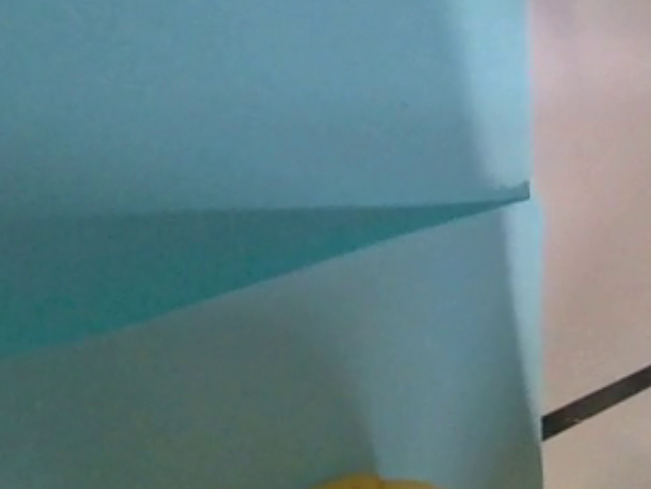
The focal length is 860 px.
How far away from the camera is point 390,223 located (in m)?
0.10

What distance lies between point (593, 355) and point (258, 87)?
7.9 cm

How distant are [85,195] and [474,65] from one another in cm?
5.9

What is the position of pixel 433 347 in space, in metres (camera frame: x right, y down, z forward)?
(0.014, 0.013, 0.108)

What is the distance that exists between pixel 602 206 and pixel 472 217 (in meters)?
0.04

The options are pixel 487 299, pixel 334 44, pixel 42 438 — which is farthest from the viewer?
pixel 487 299

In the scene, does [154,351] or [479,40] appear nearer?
[154,351]

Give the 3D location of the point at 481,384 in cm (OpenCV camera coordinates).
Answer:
(2.1, 1.9, 11.6)

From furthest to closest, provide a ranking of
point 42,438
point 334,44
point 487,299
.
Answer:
point 487,299
point 334,44
point 42,438

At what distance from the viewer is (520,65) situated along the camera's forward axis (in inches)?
4.72

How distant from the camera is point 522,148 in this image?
4.77 inches

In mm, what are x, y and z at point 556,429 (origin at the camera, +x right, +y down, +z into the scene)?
(36, 29, 132)

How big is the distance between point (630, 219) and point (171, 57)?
0.302ft

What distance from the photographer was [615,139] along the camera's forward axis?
13.8cm

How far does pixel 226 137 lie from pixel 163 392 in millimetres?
25

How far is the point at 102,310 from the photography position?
0.253 ft

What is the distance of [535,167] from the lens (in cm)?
12.4

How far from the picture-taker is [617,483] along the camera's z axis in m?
0.15

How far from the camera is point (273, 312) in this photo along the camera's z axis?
90 millimetres

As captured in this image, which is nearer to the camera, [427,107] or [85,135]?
[85,135]

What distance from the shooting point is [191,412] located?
3.31 inches

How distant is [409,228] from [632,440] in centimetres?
7.2

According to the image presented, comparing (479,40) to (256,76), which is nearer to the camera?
(256,76)
